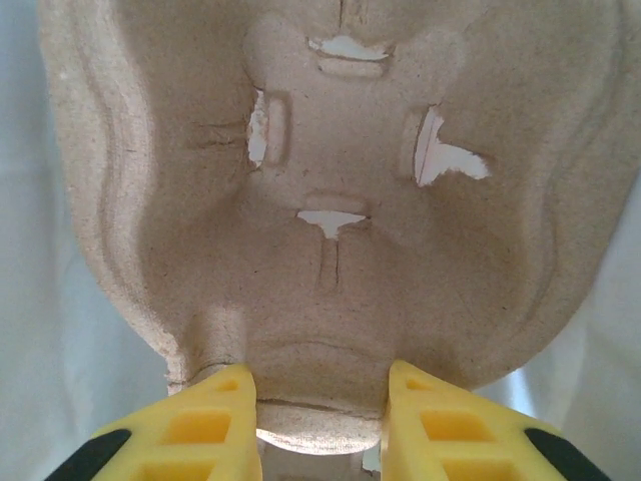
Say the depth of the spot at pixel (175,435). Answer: 2.6 in
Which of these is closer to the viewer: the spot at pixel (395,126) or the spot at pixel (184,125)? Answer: the spot at pixel (184,125)
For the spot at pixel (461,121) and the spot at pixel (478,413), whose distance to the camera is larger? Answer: the spot at pixel (461,121)
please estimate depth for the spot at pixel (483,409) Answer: 2.7 in
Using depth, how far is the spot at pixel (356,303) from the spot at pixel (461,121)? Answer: 2.3 in
